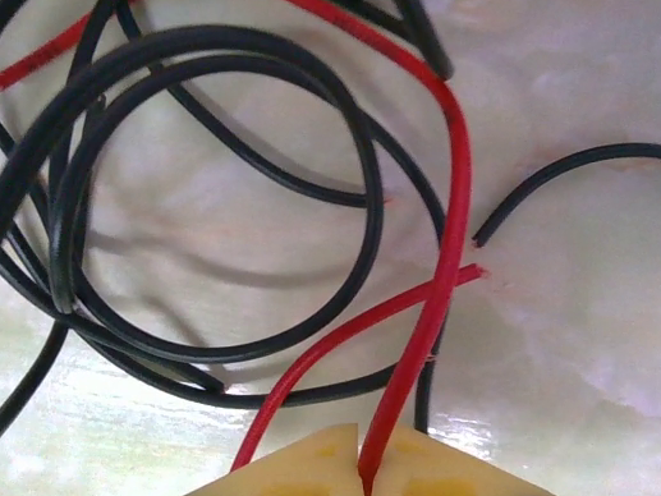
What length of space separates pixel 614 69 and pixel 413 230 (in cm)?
5.7

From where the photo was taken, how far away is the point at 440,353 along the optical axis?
0.12m

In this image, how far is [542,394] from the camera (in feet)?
0.38

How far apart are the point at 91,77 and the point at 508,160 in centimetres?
8.3

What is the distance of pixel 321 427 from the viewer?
0.12 meters

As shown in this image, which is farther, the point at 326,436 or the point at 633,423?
the point at 633,423

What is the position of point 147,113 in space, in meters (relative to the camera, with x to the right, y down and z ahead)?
(-0.041, -0.030, 0.113)

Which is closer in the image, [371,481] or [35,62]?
[371,481]

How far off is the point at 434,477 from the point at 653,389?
7.6 cm

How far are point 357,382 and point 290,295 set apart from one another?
2.6 cm

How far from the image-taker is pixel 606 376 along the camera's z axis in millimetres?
114

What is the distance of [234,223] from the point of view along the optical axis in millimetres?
115

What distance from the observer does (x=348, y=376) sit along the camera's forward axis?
0.386 feet

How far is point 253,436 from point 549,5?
0.12 meters

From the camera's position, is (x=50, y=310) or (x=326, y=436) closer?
(x=326, y=436)

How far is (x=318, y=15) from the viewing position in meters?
0.11

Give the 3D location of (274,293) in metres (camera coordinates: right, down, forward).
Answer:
(-0.013, 0.011, 0.116)

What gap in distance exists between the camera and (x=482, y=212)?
112 mm

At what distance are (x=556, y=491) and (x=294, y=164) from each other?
0.333 ft

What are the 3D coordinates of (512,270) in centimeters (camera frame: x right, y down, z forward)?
(4.2, 0.5, 11.3)

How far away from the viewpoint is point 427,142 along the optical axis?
11.1 cm
